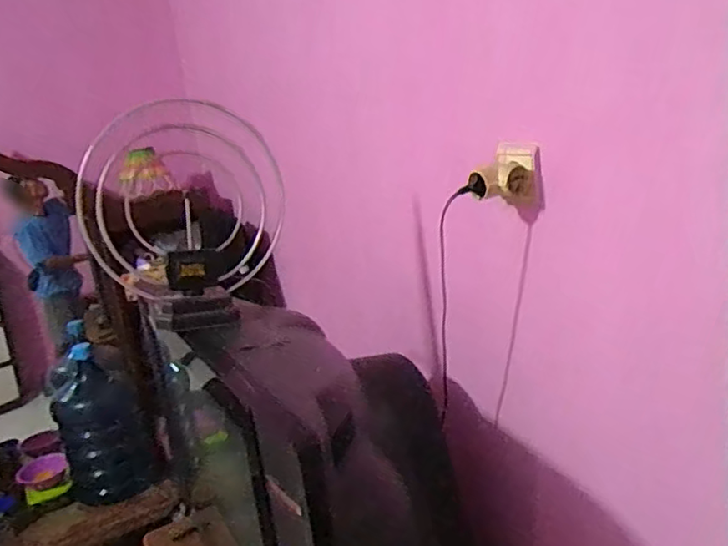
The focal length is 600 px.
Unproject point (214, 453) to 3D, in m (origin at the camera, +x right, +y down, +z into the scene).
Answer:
(-0.466, 0.561, 1.866)

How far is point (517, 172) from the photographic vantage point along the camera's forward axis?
837mm

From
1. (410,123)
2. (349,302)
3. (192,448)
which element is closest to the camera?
(410,123)

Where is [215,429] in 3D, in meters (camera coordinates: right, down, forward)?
(-0.441, 0.466, 1.789)

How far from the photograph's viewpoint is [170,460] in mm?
1952

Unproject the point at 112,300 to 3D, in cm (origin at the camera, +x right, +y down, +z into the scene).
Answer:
(-88.5, 9.8, 210.5)

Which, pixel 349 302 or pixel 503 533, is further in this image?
pixel 349 302

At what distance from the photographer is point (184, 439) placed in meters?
1.824

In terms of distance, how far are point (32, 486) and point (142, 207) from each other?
38.19 inches

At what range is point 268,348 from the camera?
0.856 meters

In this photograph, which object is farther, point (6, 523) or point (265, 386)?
point (6, 523)

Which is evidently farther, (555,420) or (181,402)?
(181,402)

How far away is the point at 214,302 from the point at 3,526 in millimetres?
1502

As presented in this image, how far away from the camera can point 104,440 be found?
1924mm

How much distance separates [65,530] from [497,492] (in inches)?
59.56

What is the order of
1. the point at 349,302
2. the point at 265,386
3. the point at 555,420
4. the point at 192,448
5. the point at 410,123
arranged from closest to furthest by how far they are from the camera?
1. the point at 265,386
2. the point at 555,420
3. the point at 410,123
4. the point at 349,302
5. the point at 192,448

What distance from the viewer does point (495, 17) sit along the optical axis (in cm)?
130.4

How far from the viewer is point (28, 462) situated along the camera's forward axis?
2.005 m

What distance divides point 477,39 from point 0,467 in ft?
6.771

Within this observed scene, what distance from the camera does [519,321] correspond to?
3.172ft

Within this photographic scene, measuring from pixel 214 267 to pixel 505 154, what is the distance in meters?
0.475

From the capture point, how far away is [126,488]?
198.2 centimetres

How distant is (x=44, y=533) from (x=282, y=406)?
145.5 centimetres
